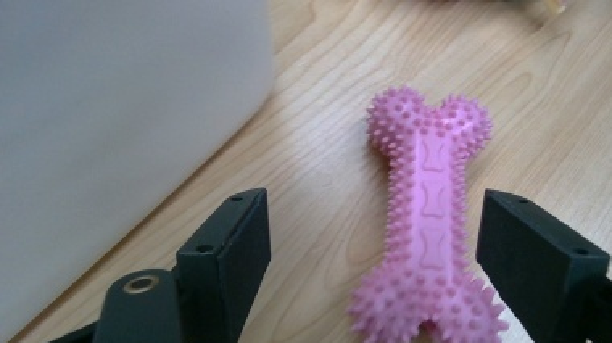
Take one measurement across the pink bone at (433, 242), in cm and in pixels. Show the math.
True span ≈ 10.3 cm
Edge pixels: (428, 332), (443, 100)
Span in pixels = √((443 - 428)² + (332 - 100)²) = 232 px
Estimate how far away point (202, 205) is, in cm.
16.2
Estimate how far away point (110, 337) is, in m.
0.05
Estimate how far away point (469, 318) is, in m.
0.12
